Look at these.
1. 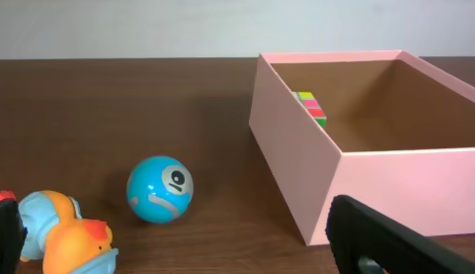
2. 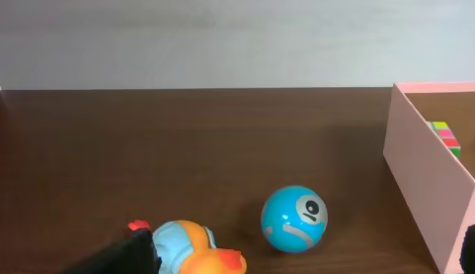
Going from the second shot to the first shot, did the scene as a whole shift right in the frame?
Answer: no
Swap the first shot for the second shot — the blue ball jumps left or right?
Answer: right
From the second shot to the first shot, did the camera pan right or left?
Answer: right
